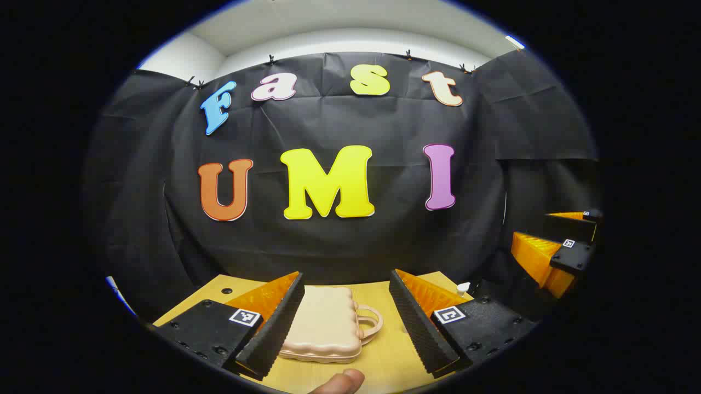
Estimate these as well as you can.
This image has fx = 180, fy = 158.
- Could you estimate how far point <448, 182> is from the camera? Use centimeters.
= 62.2
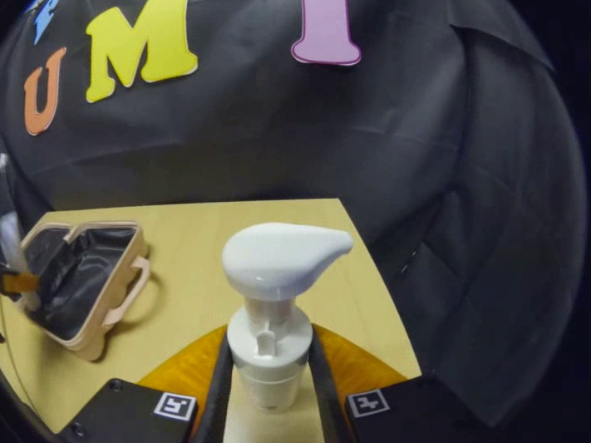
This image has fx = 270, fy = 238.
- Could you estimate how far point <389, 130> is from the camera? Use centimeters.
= 67.2
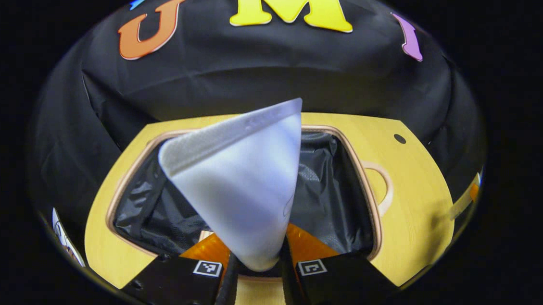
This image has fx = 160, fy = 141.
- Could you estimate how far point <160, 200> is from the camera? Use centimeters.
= 21.7
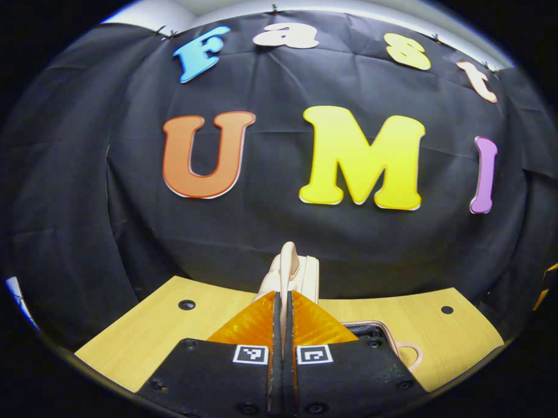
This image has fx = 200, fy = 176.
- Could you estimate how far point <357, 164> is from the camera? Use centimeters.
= 45.1
